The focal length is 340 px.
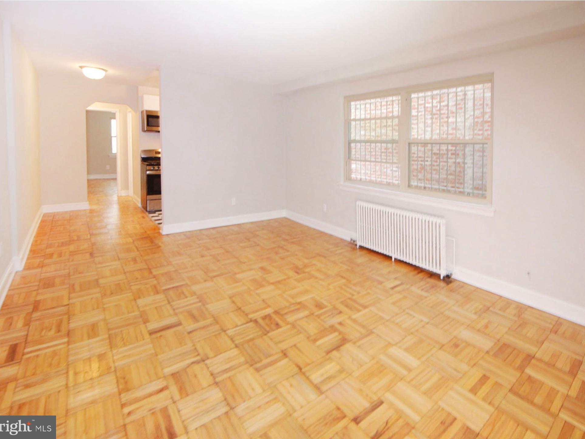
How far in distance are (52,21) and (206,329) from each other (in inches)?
122

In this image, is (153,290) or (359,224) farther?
(359,224)

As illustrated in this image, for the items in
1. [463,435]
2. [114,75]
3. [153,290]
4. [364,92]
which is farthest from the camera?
[114,75]

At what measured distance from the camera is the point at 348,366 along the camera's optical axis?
2.09 m

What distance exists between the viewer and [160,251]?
4314mm

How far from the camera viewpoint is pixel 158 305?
2879mm

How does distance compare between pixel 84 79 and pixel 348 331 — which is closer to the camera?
pixel 348 331

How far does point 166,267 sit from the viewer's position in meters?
3.77

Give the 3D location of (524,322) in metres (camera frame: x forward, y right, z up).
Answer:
(2.61, 1.78, -0.79)

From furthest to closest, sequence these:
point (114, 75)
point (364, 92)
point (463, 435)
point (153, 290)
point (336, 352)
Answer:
point (114, 75), point (364, 92), point (153, 290), point (336, 352), point (463, 435)

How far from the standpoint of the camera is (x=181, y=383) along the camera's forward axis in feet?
6.34

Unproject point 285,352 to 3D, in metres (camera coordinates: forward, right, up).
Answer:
(2.24, -0.04, -0.86)

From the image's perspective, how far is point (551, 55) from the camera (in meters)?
2.65

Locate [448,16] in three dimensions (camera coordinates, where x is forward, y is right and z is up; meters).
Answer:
(2.65, 1.20, 1.56)

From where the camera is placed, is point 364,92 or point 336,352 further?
point 364,92

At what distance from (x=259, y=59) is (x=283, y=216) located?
2835mm

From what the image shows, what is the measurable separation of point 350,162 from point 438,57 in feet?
6.12

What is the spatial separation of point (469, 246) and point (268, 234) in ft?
8.99

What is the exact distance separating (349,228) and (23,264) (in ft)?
12.7

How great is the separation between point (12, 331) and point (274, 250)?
2.63 m

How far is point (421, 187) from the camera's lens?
12.7 ft

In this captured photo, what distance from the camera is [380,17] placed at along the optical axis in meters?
2.74

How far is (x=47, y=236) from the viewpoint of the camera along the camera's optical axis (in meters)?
4.90
